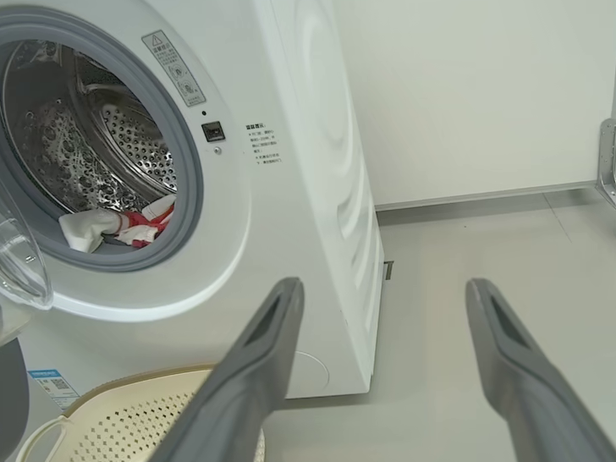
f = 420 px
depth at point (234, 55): 40.7 cm
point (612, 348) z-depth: 59.7 cm
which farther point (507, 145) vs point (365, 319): Point (507, 145)
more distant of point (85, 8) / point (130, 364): Point (130, 364)
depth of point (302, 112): 46.9 cm
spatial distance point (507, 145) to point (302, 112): 66.8 cm
